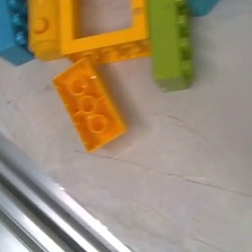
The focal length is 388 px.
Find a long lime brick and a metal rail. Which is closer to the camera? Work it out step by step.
Long lime brick: pixel (170, 35), depth ≈ 25.0 cm
Metal rail: pixel (9, 194), depth ≈ 30.8 cm
Compare the depths: 25.0 < 30.8
Answer: long lime brick
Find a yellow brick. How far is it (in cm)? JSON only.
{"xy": [44, 22], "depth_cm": 28.1}
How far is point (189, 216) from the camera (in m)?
0.26
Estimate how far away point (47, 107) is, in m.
0.31
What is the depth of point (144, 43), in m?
0.27
